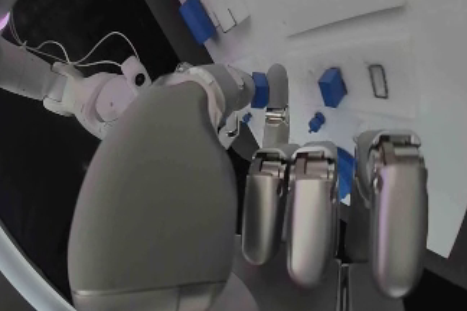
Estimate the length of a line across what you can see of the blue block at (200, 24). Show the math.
Real span ≈ 5.5 cm
Edges: (187, 1), (208, 38)
Span in pixels = √((208 - 187)² + (38 - 1)²) = 43 px
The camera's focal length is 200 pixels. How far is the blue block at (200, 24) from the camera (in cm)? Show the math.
Depth = focal length × real span / span in pixels = 200 × 5.5 / 43 = 25.6 cm
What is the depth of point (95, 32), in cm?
97.4
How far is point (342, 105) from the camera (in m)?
0.155
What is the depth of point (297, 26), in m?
0.147
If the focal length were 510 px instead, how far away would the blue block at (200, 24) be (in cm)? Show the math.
Depth = focal length × real span / span in pixels = 510 × 5.5 / 43 = 65.2 cm
